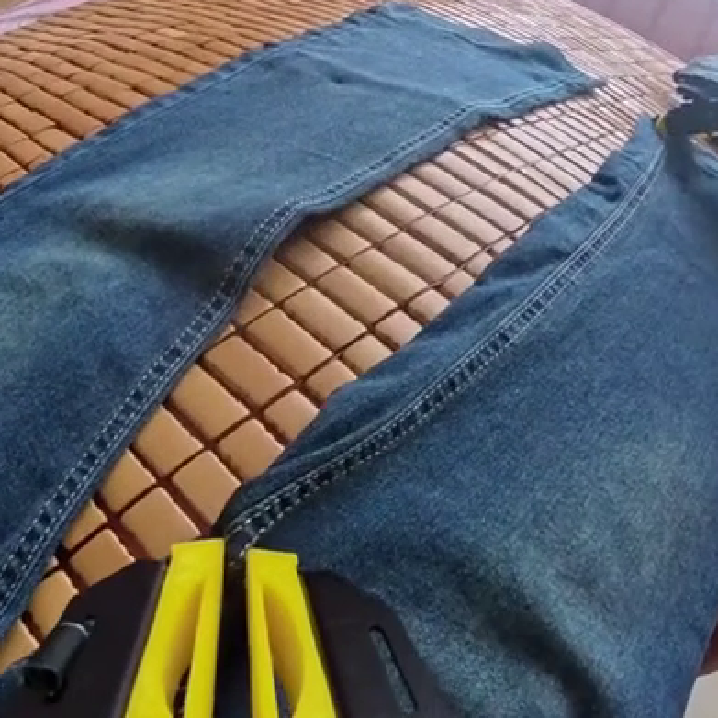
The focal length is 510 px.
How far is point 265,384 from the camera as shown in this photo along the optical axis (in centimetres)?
29.1

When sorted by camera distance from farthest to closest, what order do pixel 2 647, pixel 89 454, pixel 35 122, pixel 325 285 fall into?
pixel 35 122, pixel 325 285, pixel 89 454, pixel 2 647

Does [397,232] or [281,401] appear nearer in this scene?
[281,401]

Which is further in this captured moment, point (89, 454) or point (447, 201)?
point (447, 201)

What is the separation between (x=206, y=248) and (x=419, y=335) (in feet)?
0.495

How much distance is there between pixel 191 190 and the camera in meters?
0.392

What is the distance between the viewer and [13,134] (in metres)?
0.465

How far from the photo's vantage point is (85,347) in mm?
282

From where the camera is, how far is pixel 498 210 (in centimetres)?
44.0

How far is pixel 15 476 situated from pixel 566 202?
48.0cm

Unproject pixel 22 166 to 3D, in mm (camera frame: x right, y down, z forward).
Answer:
(-302, -212, 432)

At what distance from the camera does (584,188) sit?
1.622 feet

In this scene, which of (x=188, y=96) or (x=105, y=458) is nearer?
(x=105, y=458)

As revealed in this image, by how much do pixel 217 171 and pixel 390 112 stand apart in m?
0.203

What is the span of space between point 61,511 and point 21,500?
0.082 ft

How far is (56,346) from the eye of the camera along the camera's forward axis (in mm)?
280

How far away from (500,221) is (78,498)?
0.374m

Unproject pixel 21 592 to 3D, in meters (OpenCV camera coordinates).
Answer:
(-0.159, 0.101, 0.188)

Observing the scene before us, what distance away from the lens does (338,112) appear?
50.6 centimetres

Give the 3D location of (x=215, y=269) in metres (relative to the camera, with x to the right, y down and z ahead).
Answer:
(-0.090, -0.062, 0.335)

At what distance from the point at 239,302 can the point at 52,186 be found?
0.224 m

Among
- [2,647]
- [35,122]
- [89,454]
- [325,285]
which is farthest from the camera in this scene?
[35,122]

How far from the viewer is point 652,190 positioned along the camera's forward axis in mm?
524
